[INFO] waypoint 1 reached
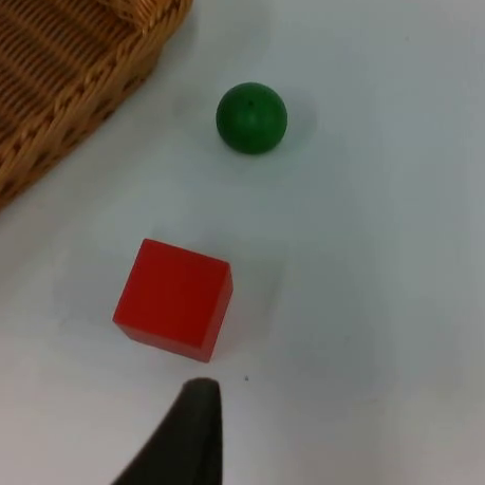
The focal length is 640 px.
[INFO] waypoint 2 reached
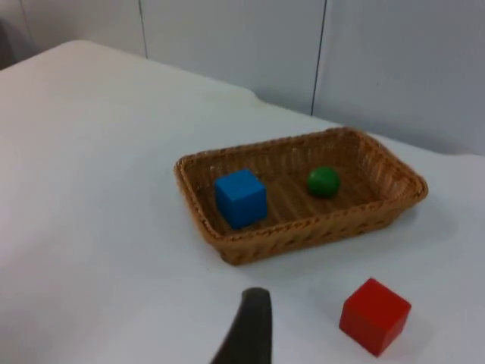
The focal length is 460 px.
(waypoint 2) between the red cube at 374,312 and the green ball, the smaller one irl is the green ball.
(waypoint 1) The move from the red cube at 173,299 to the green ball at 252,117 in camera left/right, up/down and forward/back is 4.1 cm right, 10.6 cm up and 5.2 cm forward.
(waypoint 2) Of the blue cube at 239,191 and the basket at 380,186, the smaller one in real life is the blue cube.
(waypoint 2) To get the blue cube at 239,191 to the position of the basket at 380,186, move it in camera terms 19.7 cm right, 0.8 cm up and 7.7 cm forward.
